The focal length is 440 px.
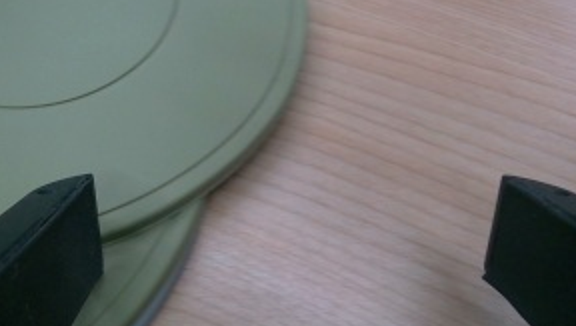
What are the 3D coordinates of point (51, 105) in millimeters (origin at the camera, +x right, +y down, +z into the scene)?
(-59, -15, 104)

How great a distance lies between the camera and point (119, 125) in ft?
0.33

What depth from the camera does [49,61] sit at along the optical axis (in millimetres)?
100

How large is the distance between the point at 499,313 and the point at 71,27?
12.6 centimetres

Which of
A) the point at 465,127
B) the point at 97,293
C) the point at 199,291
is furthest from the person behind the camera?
the point at 465,127

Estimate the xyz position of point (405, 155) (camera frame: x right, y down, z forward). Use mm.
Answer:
(33, -2, 127)

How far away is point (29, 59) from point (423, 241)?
10.8 cm

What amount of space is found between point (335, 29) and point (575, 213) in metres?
0.10

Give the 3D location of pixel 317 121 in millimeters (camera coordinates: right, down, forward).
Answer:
(8, -13, 132)

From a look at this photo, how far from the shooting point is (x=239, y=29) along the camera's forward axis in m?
0.12

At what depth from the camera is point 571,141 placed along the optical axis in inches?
5.21

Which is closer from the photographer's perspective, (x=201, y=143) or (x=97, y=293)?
(x=97, y=293)

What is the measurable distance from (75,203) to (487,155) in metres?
0.11

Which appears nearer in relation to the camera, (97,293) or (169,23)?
(97,293)

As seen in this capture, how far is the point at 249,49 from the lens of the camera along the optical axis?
120 mm

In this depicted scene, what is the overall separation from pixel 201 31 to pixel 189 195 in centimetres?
5.0

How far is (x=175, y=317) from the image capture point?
0.334 ft

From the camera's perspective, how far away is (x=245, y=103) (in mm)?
114

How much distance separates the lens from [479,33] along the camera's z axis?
15.3cm

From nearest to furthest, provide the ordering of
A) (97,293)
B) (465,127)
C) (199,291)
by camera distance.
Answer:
(97,293) < (199,291) < (465,127)

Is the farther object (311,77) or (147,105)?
(311,77)

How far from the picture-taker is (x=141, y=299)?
3.74 inches
